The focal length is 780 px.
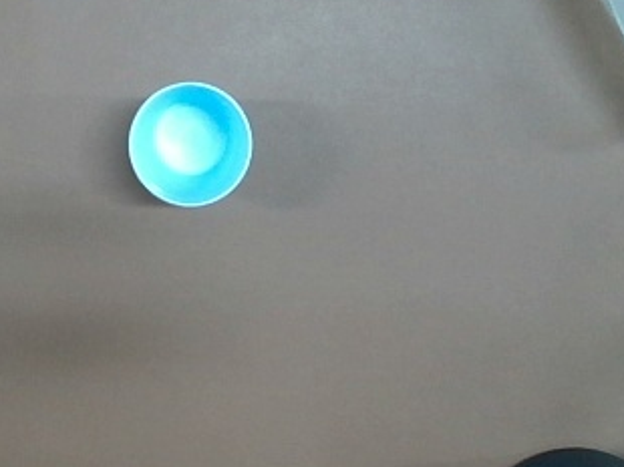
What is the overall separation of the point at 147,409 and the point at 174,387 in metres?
0.027

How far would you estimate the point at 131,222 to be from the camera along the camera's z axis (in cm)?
56.3

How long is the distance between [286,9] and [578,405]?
0.376 meters

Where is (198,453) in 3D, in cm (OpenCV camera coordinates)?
(-8.9, 17.1, 60.0)

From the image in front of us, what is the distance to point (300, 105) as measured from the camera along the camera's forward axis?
0.568m

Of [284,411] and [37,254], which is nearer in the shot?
[37,254]

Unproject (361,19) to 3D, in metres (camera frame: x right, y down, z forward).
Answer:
(0.034, -0.152, 0.564)

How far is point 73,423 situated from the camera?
581 mm

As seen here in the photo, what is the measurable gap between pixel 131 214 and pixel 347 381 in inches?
8.18

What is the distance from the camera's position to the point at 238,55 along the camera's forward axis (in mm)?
555

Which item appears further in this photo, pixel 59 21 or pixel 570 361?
pixel 570 361

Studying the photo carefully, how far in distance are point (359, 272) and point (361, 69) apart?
0.149 metres

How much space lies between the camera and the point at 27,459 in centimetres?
58.1

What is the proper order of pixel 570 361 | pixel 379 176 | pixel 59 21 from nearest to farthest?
pixel 59 21 → pixel 379 176 → pixel 570 361

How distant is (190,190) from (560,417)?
0.338m

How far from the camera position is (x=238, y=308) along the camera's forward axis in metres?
0.586

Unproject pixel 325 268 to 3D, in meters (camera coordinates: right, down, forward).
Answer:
(0.008, 0.026, 0.591)

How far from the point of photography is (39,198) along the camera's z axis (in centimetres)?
55.0

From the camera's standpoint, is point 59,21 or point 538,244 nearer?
point 59,21

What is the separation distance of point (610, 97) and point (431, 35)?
0.139 metres

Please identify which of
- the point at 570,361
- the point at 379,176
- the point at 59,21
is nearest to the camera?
the point at 59,21

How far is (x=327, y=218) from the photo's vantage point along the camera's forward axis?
58.4cm

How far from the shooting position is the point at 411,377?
0.615 metres
